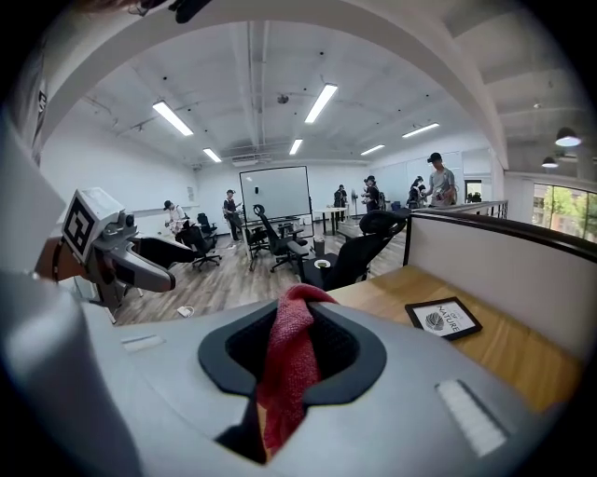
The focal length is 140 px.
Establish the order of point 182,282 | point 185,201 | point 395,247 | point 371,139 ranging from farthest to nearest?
point 371,139
point 185,201
point 395,247
point 182,282

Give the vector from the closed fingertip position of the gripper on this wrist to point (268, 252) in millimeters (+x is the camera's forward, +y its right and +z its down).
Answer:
(3298, -715, 387)

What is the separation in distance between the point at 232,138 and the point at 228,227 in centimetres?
362.1

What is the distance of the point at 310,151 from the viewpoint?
18.146 feet

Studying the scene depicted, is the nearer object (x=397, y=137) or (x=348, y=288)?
(x=348, y=288)

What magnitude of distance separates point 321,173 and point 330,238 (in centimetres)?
328.8

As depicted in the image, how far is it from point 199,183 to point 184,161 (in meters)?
1.213

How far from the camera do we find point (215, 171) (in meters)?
5.232

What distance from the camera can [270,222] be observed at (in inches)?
108.74

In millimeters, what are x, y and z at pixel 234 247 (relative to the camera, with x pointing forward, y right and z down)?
(4033, -1900, 399)

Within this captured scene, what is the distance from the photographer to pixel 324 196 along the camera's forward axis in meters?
6.036

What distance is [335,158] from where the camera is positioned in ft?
18.796

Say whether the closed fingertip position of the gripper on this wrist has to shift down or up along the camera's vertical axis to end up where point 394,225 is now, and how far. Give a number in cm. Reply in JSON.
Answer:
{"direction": "up", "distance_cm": 9.7}

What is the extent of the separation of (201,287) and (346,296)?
7.938ft

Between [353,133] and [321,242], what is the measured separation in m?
5.142

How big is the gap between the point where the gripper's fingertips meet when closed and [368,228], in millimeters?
676

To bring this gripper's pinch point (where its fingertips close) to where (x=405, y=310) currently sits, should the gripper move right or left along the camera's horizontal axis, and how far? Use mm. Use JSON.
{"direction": "right", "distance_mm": 342}

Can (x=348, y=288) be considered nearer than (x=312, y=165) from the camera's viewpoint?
Yes

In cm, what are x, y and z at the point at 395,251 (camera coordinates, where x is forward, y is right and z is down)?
(258.8, 206.3, 35.5)

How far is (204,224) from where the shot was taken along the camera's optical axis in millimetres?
5385

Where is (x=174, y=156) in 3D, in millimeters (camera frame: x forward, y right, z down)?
(3648, -4323, -2731)

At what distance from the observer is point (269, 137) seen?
457.5 cm

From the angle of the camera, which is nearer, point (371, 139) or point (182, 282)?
point (182, 282)

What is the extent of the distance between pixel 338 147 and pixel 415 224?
652.7cm

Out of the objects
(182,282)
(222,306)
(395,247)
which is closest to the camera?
(222,306)

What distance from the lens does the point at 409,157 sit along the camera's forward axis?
4.296m

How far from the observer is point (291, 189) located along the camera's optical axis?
2.561 m
